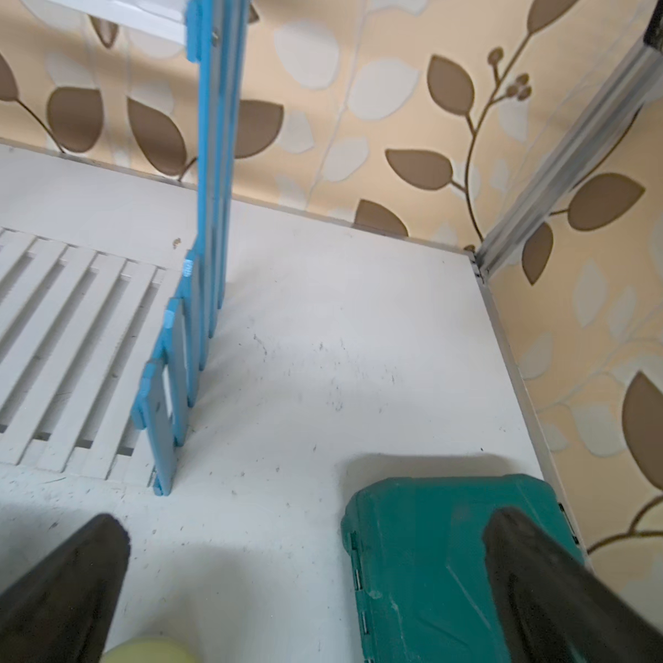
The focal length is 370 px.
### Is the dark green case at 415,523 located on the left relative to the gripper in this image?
no

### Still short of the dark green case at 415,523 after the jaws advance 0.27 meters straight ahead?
no

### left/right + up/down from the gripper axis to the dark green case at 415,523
right 0.086 meters, down 0.168 meters

